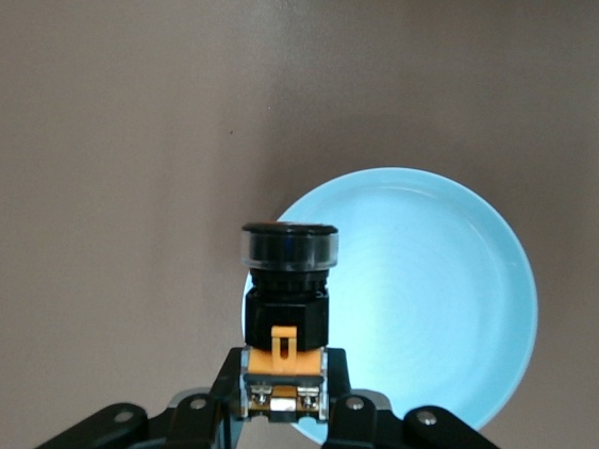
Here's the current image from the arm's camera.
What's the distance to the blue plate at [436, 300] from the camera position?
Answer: 26.6 centimetres
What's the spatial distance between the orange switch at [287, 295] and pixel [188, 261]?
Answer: 15.1 centimetres
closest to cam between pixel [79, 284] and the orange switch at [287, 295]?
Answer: The orange switch at [287, 295]
